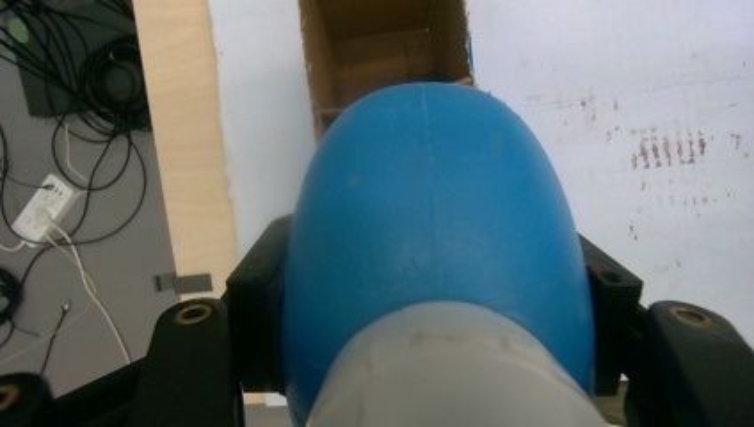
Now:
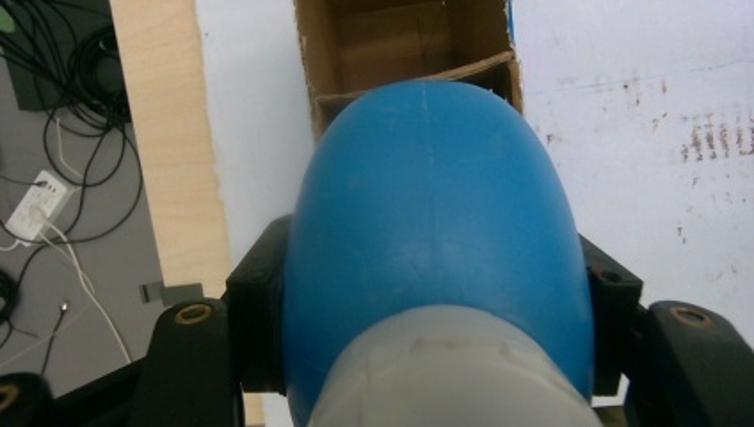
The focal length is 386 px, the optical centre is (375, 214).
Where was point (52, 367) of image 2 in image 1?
[52, 366]
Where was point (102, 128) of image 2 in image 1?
[109, 135]
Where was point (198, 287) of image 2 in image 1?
[207, 277]
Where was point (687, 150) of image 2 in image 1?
[636, 159]
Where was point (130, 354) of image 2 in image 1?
[130, 355]
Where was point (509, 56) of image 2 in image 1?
[469, 81]
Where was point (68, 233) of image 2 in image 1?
[72, 235]
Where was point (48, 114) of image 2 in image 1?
[58, 121]
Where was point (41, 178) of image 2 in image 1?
[48, 182]
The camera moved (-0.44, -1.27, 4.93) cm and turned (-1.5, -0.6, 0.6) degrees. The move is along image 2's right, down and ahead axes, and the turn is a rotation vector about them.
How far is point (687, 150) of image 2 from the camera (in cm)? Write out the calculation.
Same point in image 1: (636, 159)
Lens distortion: small
Corrected for the turn = (636, 159) rotated by (1.5, 0.6, -0.6) degrees = (642, 145)
Shift in x = 642 - 687 = -45 px
Pixels from centre = 642 - 375 = 267 px
Depth = (focal length * move right - pixels from centre * move ahead) / shift = (386 * (-0.44) - 267 * 4.93) / (-45) = (-169.84 - 1316.31) / (-45) = -1486.15 / (-45) = 33.0 cm
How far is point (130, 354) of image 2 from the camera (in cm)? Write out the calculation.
Same point in image 1: (130, 355)
Lens distortion: small
Corrected for the turn = (130, 355) rotated by (1.5, 0.6, -0.6) degrees = (139, 345)
Shift in x = 139 - 130 = 9 px, too small to triangulate
Estimated depth ~ 113.6 cm
